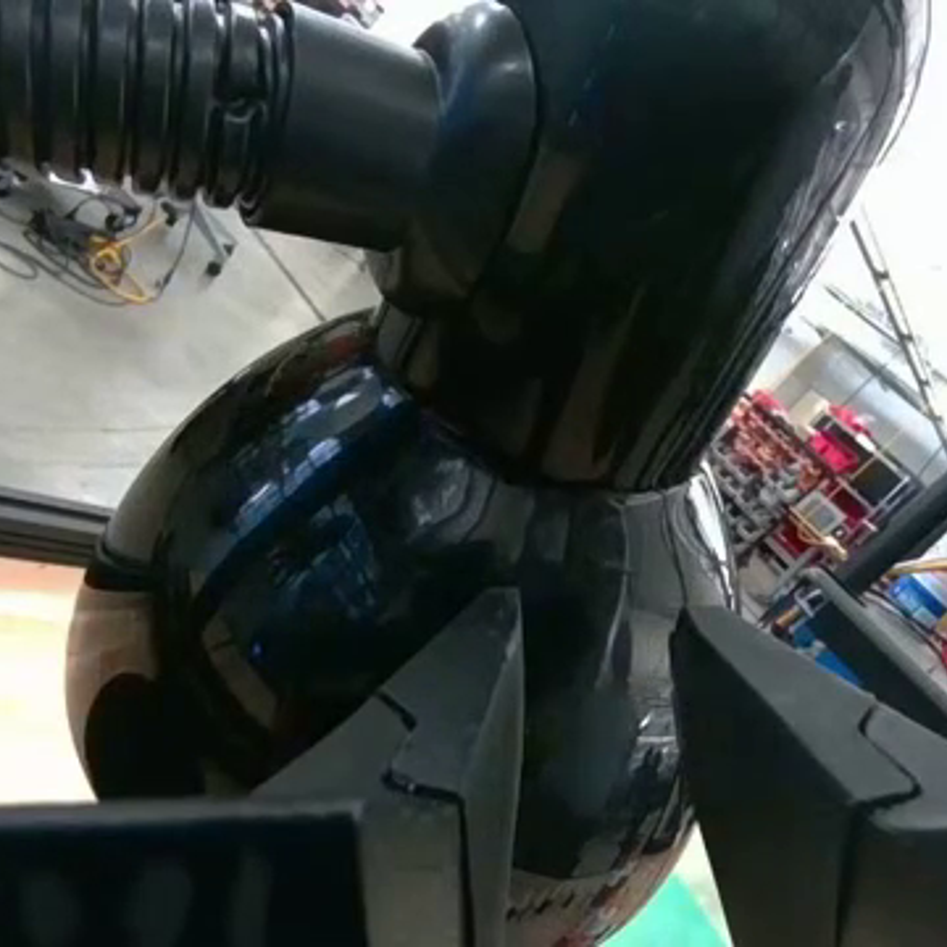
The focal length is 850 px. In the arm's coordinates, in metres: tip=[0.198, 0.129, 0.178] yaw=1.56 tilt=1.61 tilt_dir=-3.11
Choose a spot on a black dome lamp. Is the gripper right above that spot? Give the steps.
Black dome lamp: at (366, 606)
Going straight down, the gripper lands at: (604, 631)
Gap right in the picture: about -0.026 m
Gap up in the picture: about -0.003 m
Picture right, in the arm's axes = (cos(yaw), sin(yaw)) = (cos(1.56), sin(1.56)) = (0.011, 1.000)
Picture up, in the arm's axes = (-sin(yaw), cos(yaw)) = (-1.000, 0.011)
Move = gap right * picture right + gap up * picture up = -0.026 * (0.011, 1.000) + (-0.003) * (-1.000, 0.011) = (0.003, -0.026) m
Goal = tip + move = (0.198, 0.129) + (0.003, -0.026) = (0.201, 0.103) m
Length of the move = sqrt(0.003^2 + (-0.026)^2) = 0.026 m
Lined up (within 0.02 m)? 0.026 >= 0.02, so no
